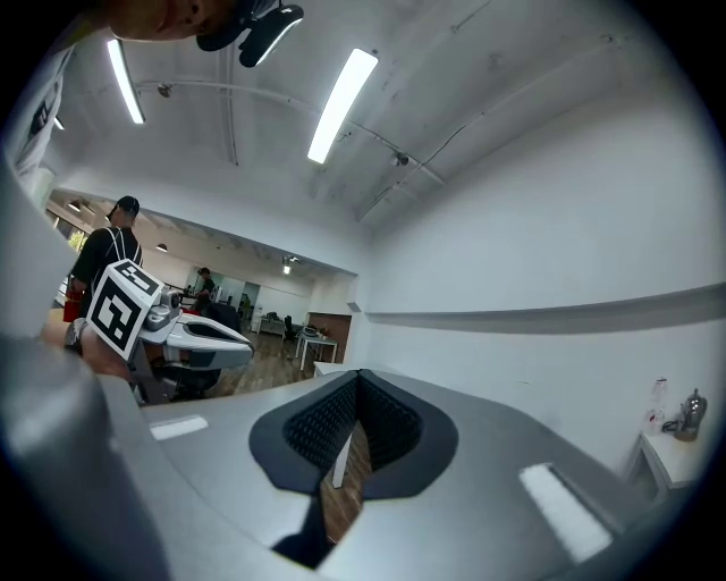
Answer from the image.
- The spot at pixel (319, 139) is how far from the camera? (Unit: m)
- Around 1.348 m.
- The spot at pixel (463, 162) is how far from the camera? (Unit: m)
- Around 1.534 m.
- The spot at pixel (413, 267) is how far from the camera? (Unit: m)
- Around 2.077 m.
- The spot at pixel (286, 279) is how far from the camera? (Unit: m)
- Around 5.717 m.
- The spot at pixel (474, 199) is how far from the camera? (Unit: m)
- Around 1.435 m.
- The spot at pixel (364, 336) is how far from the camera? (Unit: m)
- Around 2.891 m.
